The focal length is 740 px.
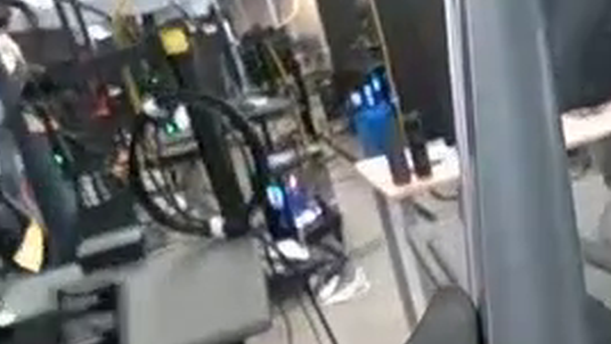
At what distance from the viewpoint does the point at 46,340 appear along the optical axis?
17.00 inches

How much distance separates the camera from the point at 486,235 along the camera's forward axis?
0.088m

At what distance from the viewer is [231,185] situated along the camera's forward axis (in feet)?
4.521

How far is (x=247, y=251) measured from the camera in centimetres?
128.9

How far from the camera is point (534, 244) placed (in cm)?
8.4

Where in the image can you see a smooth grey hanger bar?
(504, 133)

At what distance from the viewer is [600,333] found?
0.081 metres

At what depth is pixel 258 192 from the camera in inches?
55.12

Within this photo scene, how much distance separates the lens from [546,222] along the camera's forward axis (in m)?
0.086

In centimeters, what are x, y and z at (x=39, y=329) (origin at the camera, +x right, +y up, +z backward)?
(-14.0, -8.6, -43.2)
